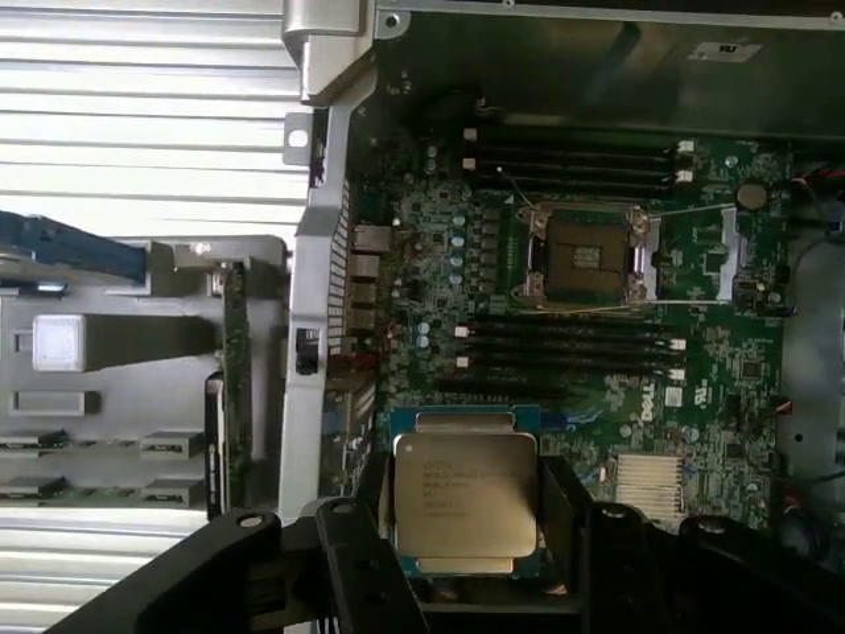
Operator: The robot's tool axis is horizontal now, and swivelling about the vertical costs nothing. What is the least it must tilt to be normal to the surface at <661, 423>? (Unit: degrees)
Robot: Approx. 89 degrees
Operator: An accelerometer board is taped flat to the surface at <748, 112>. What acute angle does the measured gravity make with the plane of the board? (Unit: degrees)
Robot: Approx. 4 degrees
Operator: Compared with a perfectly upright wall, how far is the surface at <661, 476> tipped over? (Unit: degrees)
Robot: Approx. 86 degrees
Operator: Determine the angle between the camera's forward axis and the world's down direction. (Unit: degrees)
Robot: Approx. 3 degrees
